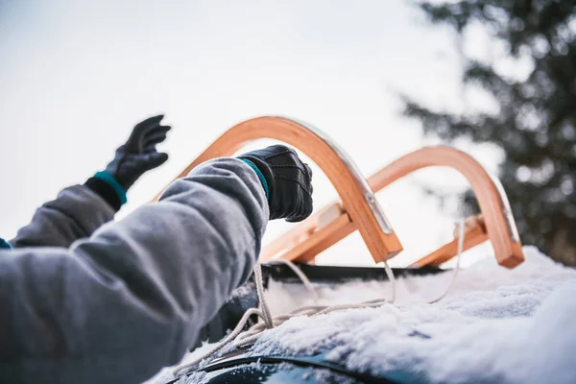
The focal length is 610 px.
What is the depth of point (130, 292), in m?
0.653
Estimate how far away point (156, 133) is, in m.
1.239
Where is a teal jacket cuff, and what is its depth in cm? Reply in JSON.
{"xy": [259, 177], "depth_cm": 84.3}
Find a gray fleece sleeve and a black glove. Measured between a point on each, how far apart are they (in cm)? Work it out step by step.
Gray fleece sleeve: at (65, 219), depth ≈ 105.6 cm
Black glove: at (131, 162), depth ≈ 113.7 cm
Gap in the image plane ≈ 13.6 cm
Depth gap = 113.7 − 105.6 = 8.1 cm
Distance = √(gap in the image plane² + depth gap²) = √(13.6² + 8.1²) = 15.8 cm
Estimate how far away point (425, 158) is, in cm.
163.8
